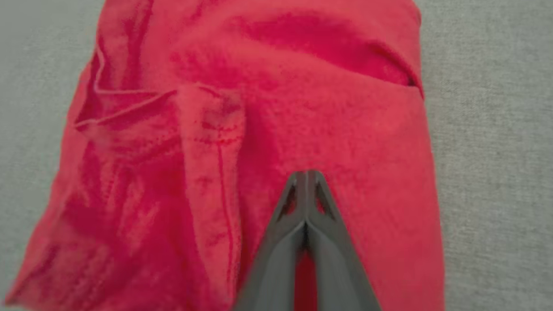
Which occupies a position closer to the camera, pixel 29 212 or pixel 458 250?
pixel 458 250

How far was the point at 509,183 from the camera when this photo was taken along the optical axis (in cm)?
11.6

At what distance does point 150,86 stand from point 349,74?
8.5 cm

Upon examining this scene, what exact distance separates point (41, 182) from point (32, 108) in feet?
0.235

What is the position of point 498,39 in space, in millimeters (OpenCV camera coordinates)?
(126, -66, 149)

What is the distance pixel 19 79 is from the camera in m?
0.237

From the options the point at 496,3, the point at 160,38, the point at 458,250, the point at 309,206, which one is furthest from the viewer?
the point at 496,3

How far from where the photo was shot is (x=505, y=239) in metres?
0.108

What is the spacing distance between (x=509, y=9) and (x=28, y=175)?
0.319 m

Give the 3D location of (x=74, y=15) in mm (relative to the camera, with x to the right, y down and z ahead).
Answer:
(-188, -131, 266)

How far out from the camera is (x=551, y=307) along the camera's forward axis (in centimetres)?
9.5

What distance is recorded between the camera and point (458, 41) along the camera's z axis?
154mm

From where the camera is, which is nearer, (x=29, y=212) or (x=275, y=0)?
(x=275, y=0)

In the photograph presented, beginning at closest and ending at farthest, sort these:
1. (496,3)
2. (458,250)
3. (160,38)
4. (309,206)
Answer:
(309,206) → (458,250) → (160,38) → (496,3)

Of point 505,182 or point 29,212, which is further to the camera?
point 29,212

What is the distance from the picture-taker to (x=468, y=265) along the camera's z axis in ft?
0.353

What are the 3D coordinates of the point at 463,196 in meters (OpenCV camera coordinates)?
(0.082, 0.018, 0.118)

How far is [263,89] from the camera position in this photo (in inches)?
4.44

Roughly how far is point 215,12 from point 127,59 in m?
0.044

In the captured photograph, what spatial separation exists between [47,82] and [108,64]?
0.144 meters

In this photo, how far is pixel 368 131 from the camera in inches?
4.05

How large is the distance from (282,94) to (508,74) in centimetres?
12.4

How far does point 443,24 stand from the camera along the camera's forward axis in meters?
0.163
